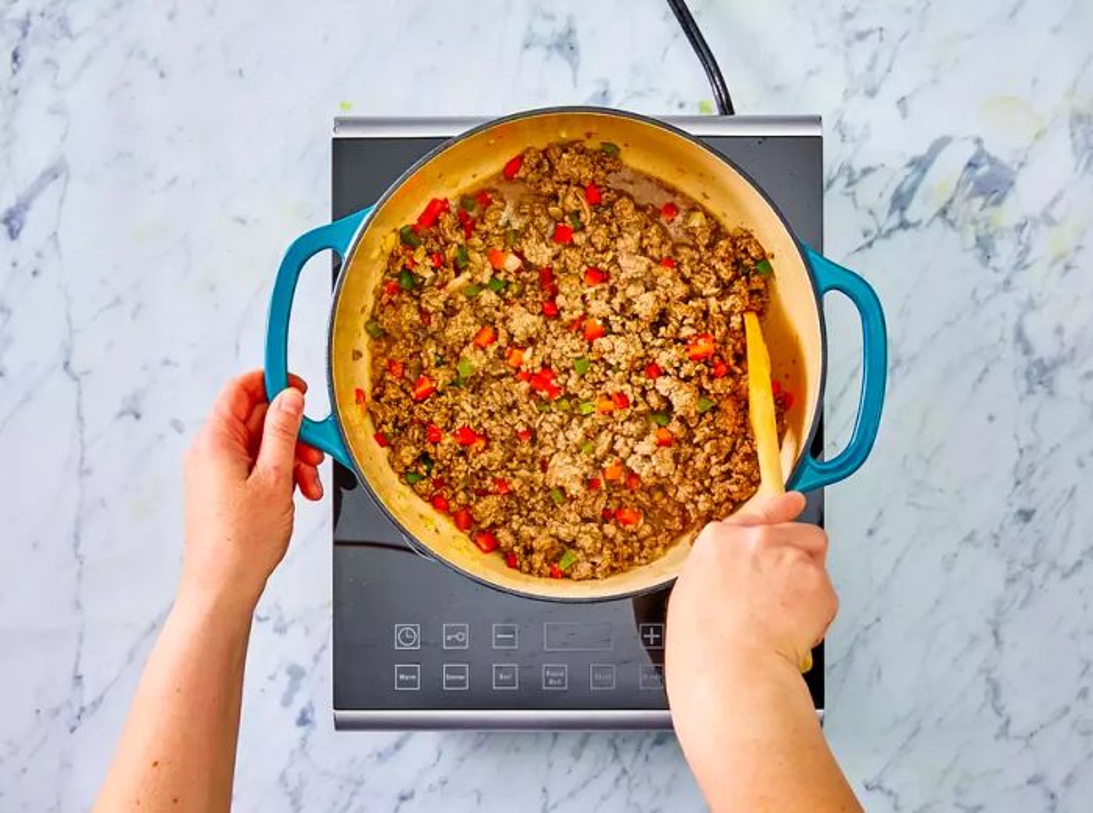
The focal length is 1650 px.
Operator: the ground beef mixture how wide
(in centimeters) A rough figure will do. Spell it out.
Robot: twenty-five centimetres
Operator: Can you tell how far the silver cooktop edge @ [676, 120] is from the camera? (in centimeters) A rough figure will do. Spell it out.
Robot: ninety-eight centimetres
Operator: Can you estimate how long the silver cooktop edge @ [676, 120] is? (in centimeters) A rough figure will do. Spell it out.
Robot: twenty-nine centimetres
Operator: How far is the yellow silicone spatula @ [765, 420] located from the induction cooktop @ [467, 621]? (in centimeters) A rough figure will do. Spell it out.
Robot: twenty-two centimetres
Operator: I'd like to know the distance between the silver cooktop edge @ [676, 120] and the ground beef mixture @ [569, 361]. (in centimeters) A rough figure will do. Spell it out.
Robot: sixteen centimetres
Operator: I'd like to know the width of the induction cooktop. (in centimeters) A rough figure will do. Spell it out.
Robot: thirty centimetres
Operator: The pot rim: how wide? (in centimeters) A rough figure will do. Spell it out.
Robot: twenty-six centimetres
